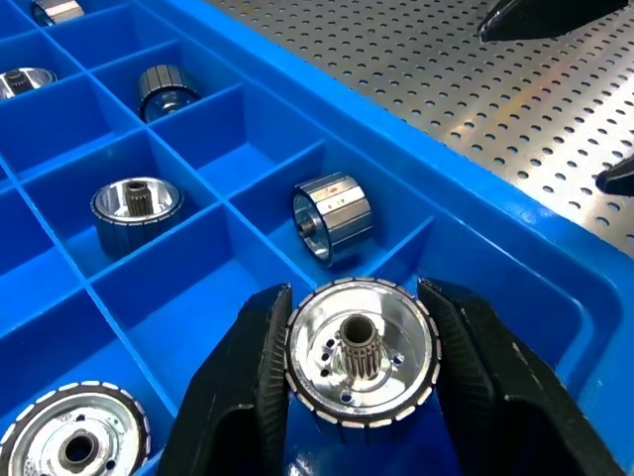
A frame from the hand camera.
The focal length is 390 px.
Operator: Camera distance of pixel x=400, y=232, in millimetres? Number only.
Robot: 153
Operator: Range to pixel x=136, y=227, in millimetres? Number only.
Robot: 150
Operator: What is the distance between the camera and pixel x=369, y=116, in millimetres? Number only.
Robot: 145
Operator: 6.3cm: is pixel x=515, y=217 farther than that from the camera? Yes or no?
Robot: Yes
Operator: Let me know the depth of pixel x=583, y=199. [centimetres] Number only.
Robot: 21.6
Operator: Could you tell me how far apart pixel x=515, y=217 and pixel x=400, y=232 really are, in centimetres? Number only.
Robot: 4.7
